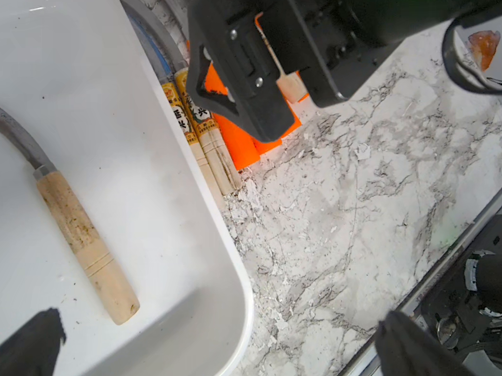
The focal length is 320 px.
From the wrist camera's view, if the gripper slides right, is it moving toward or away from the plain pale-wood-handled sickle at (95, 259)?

away from

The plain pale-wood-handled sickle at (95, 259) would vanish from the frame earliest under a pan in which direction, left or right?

right

